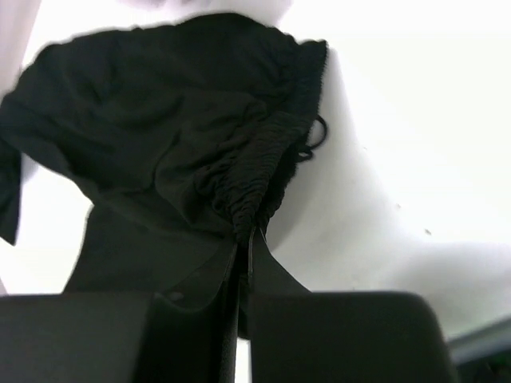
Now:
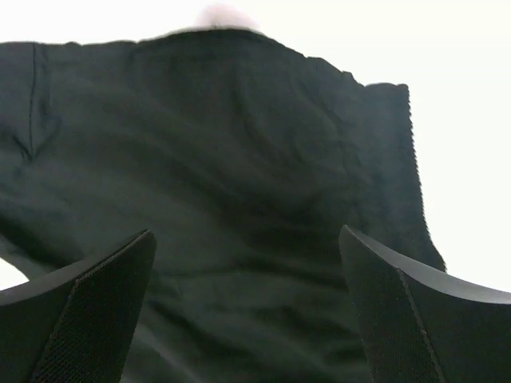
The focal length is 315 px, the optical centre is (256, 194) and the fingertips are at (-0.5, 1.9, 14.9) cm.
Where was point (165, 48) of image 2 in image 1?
[188, 27]
